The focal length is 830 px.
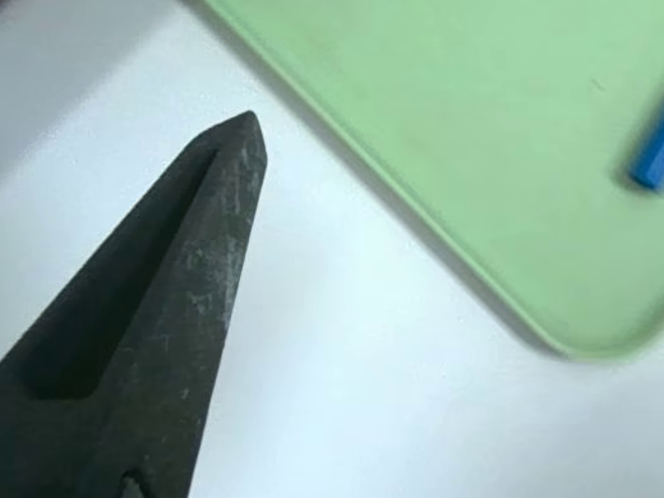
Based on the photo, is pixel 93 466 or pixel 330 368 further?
pixel 330 368

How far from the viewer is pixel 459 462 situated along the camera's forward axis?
0.332 m

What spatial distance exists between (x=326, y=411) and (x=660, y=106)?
182 mm

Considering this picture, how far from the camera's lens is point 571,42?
0.318 metres

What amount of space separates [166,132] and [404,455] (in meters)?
0.158

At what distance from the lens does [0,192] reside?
35.0 cm

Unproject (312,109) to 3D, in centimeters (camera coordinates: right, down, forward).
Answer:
(-0.7, -5.6, 33.3)

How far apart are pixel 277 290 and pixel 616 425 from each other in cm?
14.6

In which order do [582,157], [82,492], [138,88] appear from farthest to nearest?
[138,88] → [582,157] → [82,492]

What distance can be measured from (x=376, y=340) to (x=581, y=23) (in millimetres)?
152

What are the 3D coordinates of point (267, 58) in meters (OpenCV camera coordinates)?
(-0.024, -0.075, 0.328)

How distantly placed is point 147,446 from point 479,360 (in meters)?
0.254

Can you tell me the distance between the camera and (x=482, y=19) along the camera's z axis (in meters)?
0.323

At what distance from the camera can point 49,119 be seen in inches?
13.64

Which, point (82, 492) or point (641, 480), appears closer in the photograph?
point (82, 492)

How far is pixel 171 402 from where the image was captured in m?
0.094

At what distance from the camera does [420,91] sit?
327 mm

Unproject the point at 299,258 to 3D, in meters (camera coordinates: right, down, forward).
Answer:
(-0.011, 0.003, 0.337)

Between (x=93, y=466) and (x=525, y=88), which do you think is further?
(x=525, y=88)

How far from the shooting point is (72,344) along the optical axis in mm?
89

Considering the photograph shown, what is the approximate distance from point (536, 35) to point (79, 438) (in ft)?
0.927

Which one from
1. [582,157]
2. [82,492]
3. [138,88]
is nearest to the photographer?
[82,492]

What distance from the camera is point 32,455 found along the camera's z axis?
77 mm
